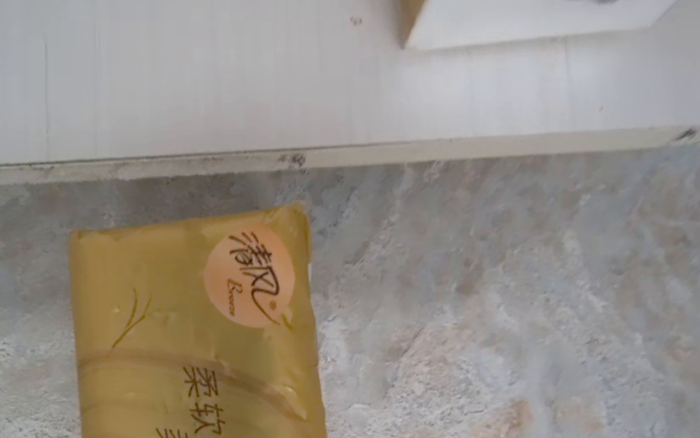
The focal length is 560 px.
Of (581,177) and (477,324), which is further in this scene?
(581,177)

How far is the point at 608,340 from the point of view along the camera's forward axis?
0.264 metres

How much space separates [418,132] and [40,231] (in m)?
0.167

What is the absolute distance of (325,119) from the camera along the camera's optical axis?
0.668 ft

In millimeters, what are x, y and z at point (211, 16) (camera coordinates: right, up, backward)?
(-49, 63, -204)

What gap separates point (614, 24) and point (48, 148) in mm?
193

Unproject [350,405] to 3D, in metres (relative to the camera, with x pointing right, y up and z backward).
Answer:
(0.000, -0.077, -0.240)

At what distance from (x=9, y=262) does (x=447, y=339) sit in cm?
19.7

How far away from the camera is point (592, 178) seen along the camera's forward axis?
282 millimetres

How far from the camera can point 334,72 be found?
0.207 meters

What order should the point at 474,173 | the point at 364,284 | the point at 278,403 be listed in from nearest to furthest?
the point at 278,403 → the point at 364,284 → the point at 474,173

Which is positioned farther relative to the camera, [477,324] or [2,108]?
[477,324]

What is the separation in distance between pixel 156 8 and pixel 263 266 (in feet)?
0.303

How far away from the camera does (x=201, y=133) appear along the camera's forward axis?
0.196 meters

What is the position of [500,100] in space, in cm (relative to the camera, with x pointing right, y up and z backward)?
(5.0, 3.6, -21.3)

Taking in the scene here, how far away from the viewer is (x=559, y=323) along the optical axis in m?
0.263

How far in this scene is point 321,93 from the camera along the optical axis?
205 millimetres

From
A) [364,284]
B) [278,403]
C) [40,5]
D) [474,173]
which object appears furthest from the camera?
[474,173]

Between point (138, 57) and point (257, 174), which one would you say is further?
point (257, 174)

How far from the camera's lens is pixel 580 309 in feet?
0.871

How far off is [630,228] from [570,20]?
0.111 metres

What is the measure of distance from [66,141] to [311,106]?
0.276ft

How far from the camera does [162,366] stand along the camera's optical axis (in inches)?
6.67
